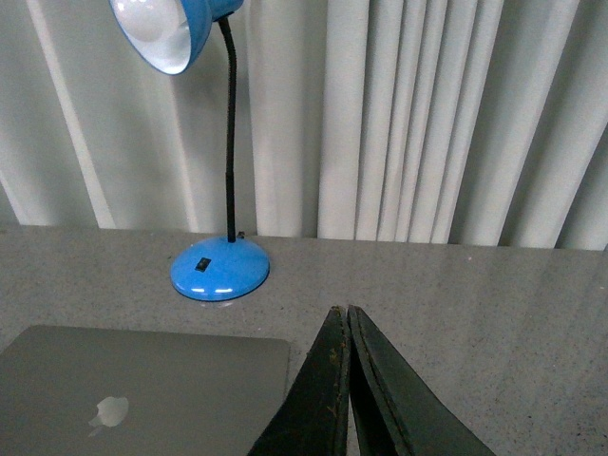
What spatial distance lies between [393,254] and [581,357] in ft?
0.88

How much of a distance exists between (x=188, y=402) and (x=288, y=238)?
325 mm

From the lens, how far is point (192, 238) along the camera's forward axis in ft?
2.08

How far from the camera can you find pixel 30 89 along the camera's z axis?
566mm

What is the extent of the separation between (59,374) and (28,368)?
0.129ft

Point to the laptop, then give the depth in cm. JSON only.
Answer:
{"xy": [143, 389], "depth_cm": 37.2}

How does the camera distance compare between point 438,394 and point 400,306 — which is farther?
point 400,306

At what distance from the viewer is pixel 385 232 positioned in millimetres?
623

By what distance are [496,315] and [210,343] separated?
0.35 m

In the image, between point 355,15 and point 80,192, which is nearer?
point 355,15

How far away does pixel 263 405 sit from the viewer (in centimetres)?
35.8

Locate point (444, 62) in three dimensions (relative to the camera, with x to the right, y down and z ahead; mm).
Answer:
(173, -212, 466)

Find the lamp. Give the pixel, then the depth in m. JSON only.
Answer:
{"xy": [219, 269], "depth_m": 0.515}

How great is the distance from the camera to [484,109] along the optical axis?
0.54 m

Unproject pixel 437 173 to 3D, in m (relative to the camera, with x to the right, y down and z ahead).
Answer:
(0.195, -0.087, 0.552)

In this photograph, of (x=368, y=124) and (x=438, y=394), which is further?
(x=368, y=124)

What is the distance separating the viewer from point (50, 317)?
46.8 cm

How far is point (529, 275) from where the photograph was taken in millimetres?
553

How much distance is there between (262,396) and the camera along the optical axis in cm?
36.6
